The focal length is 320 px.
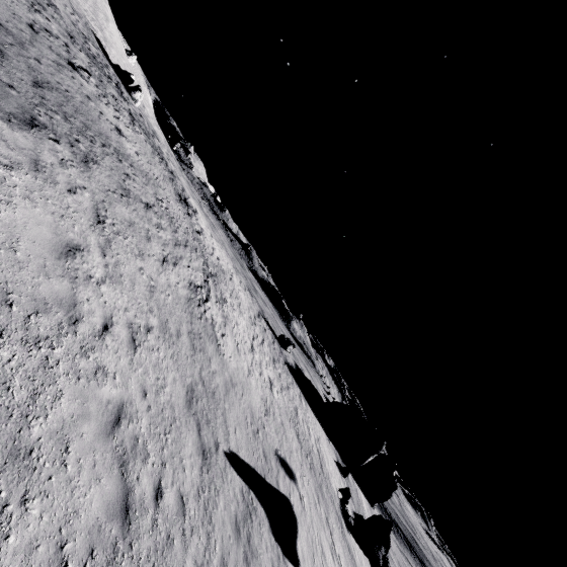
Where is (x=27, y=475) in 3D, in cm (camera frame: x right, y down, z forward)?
(-371, 278, 456)

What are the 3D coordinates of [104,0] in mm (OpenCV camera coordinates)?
(-36862, -58018, 65977)

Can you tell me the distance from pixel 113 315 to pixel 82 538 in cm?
494

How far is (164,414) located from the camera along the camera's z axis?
28.6ft

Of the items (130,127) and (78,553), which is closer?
(78,553)

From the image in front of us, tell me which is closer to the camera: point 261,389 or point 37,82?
point 37,82

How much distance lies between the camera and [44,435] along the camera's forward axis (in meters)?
5.06

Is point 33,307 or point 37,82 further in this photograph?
point 37,82

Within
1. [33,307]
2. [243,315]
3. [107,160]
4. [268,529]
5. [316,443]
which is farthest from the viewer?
[316,443]

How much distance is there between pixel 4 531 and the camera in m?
3.98

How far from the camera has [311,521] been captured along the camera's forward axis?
1775cm

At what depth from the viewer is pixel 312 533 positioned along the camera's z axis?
17001 millimetres

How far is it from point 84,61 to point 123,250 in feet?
45.6

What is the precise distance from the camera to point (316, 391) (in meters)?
54.5

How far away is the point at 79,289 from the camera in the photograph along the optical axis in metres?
7.57

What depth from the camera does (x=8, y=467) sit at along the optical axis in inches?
172

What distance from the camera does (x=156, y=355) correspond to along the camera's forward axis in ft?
32.0

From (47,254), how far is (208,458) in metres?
7.41

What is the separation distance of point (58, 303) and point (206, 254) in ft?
52.6

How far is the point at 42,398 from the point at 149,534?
344 cm

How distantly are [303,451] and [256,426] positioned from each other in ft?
31.9

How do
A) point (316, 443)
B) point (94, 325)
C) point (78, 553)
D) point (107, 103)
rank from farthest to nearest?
point (316, 443) → point (107, 103) → point (94, 325) → point (78, 553)

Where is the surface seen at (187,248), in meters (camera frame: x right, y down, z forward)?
(-5.35, -1.93, 17.80)
